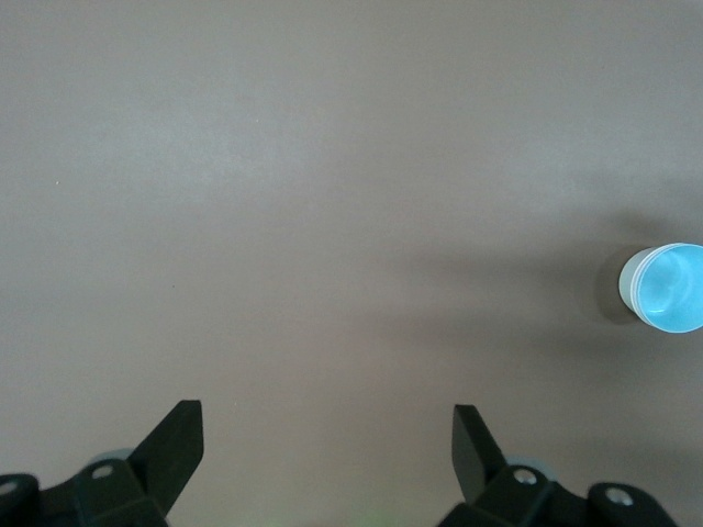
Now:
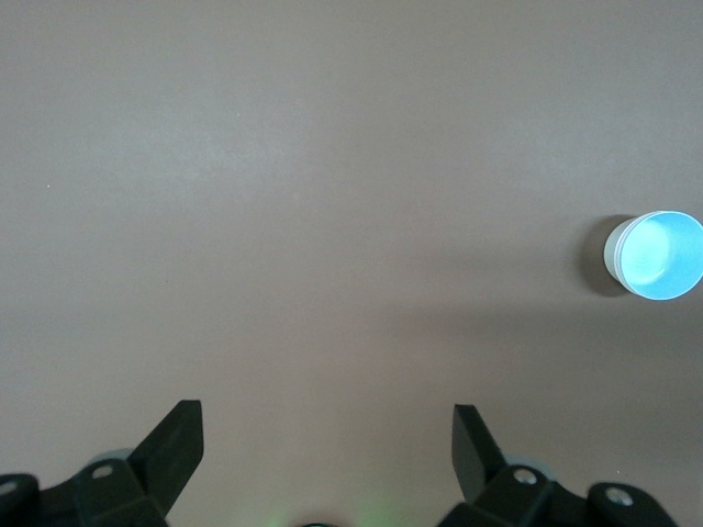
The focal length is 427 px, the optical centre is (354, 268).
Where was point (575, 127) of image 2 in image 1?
[597, 153]
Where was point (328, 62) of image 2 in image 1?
[352, 72]
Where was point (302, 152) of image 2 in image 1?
[320, 162]
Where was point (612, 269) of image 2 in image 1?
[626, 297]
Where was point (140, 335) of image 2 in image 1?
[142, 339]
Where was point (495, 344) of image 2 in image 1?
[504, 366]
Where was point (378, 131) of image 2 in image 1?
[398, 145]
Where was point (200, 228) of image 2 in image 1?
[211, 234]
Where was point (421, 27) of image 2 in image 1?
[448, 43]
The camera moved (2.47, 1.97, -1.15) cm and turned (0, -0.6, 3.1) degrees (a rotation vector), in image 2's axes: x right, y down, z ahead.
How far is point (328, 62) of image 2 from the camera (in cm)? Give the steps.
Match in image 1: (352, 72)
Lens distortion: small
With the camera's turn undone = (352, 72) rotated by (0, 0.6, -3.1) degrees = (346, 72)
Parallax in x = 346 - 328 = 18 px
Pixels from centre = 346 - 354 = -8 px
Depth = (focal length × move right - pixels from centre × move ahead) / parallax = (427 × 2.47 - (-8) × (-1.15)) / 18 = (1054.69 - 9.2) / 18 = 1045.49 / 18 = 58.1 cm
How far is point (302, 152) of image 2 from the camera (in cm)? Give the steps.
Match in image 1: (320, 162)
Lens distortion: small
With the camera's turn undone = (320, 162) rotated by (0, 0.6, -3.1) degrees = (319, 164)
Parallax in x = 319 - 302 = 17 px
Pixels from centre = 319 - 354 = -35 px
Depth = (focal length × move right - pixels from centre × move ahead) / parallax = (427 × 2.47 - (-35) × (-1.15)) / 17 = (1054.69 - 40.25) / 17 = 1014.44 / 17 = 59.7 cm
